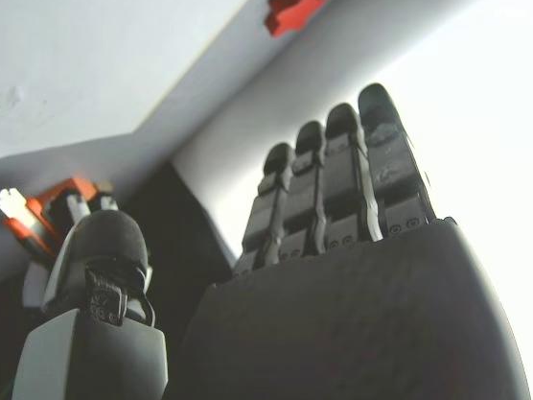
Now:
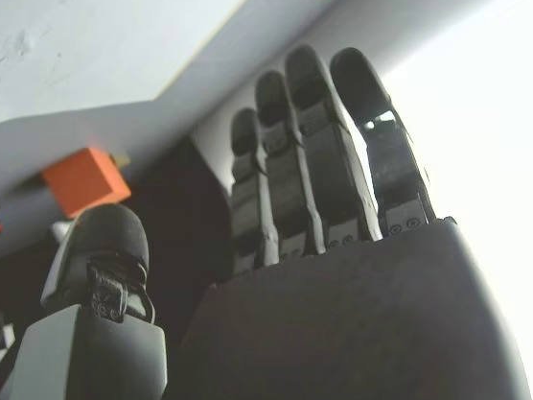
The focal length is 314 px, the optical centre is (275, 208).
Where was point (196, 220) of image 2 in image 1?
[179, 241]
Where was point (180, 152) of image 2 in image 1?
[161, 177]
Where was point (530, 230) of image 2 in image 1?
[485, 233]
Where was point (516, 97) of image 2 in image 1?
[456, 115]
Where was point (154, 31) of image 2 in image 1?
[128, 76]
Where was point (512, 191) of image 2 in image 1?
[464, 198]
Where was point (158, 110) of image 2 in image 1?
[137, 141]
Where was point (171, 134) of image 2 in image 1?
[151, 161]
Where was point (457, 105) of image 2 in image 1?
[407, 124]
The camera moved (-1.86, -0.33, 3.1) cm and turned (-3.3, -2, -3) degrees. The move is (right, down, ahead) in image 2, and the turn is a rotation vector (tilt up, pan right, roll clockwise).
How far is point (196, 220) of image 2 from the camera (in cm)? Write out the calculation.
In image 1: (179, 241)
Lens distortion: small
With the camera's turn undone = (179, 241) rotated by (3.3, 2, 3) degrees = (190, 218)
Disparity in x = 190 − 196 = -6 px, too small to triangulate
Estimated depth ≈ 66.0 cm
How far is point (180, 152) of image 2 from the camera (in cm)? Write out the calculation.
In image 1: (161, 177)
Lens distortion: small
With the camera's turn undone = (161, 177) rotated by (3.3, 2, 3) degrees = (175, 153)
Disparity in x = 175 − 180 = -5 px, too small to triangulate
Estimated depth ≈ 59.1 cm
